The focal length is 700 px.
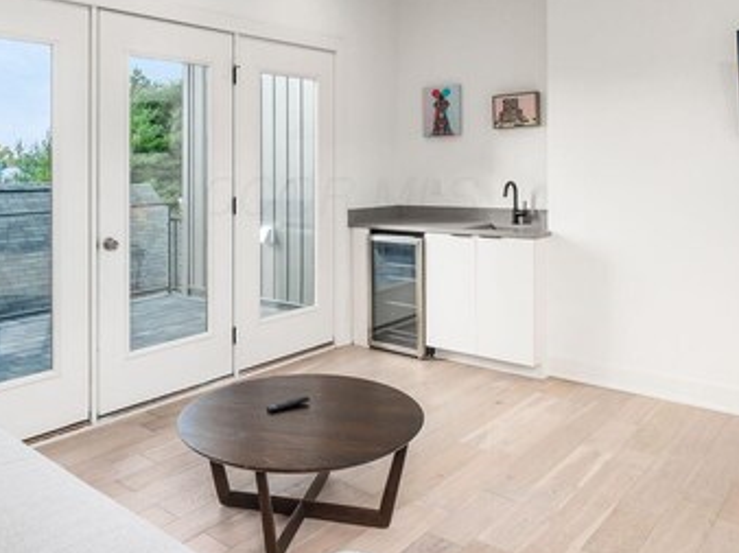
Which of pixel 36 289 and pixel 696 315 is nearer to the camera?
pixel 36 289

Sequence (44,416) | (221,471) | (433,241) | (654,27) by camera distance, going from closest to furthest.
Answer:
(221,471) → (44,416) → (654,27) → (433,241)

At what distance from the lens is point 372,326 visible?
16.3 feet

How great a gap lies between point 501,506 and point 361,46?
10.5 feet

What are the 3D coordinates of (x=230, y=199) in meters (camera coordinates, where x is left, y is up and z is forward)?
(0.81, 0.45, 3.97)

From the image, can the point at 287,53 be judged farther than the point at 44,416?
Yes

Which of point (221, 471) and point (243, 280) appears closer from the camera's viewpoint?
point (221, 471)

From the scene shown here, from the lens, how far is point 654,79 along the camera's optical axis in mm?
3913

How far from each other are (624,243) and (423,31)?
7.04 feet

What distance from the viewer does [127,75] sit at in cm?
333

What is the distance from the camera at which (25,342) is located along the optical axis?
3.17 metres

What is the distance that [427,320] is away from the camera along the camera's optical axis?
4693 millimetres

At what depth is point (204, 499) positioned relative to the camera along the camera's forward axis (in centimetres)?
281

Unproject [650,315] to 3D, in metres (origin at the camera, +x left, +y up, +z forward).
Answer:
(-1.60, -0.21, 4.13)

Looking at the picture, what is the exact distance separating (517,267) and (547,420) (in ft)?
3.22

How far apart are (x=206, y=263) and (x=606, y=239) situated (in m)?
2.35

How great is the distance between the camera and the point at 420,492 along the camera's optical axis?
2.91 metres

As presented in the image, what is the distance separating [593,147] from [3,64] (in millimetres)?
3209

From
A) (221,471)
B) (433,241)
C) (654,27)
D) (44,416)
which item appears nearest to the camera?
(221,471)

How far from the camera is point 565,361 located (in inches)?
175

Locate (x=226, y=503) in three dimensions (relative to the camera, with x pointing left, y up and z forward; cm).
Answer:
(55, -85, 274)

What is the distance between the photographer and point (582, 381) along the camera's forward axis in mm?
4382

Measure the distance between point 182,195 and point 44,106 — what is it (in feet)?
2.92
